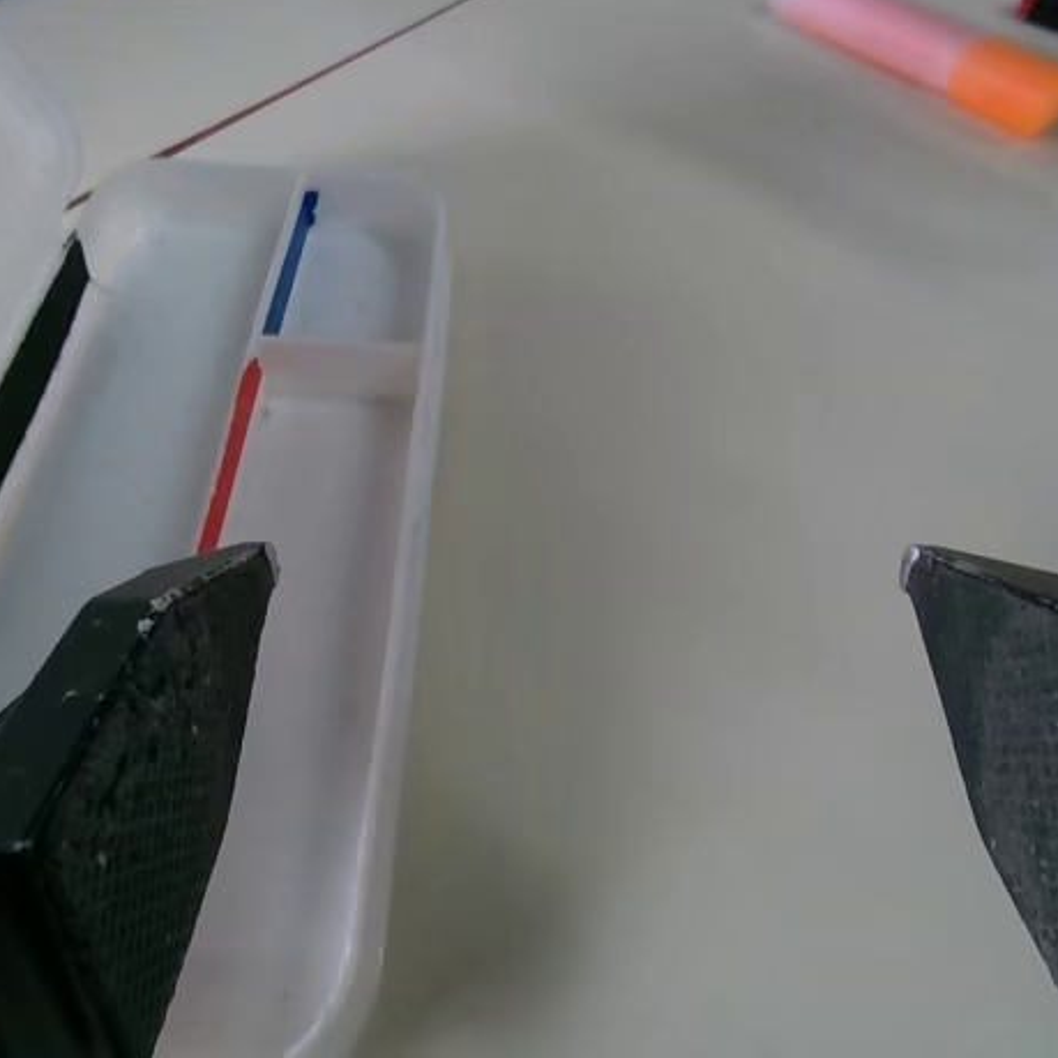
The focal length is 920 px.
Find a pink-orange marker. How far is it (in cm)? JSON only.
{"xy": [999, 79], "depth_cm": 29.7}
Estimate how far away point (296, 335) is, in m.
0.217
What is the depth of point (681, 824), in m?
0.153
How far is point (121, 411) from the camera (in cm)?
19.8
